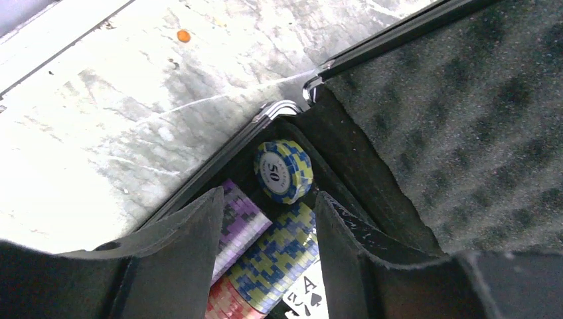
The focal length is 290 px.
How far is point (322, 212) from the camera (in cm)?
12.0
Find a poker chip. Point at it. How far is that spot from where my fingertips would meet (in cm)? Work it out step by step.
Where the fingertips would meet: pixel (269, 195), depth: about 14.9 cm
Poker chip: pixel (282, 161), depth: about 16.8 cm
Ahead = object depth - fingertip depth = 16.8 - 14.9 = 1.9 cm
Right of the fingertips: about 0.7 cm
Down from the fingertips: about -1.8 cm
Distance = sqrt(ahead^2 + right^2 + down^2) = sqrt(1.9^2 + 0.7^2 + (-1.8)^2) = 2.7 cm
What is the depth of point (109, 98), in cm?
16.7
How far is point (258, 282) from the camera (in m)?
0.171
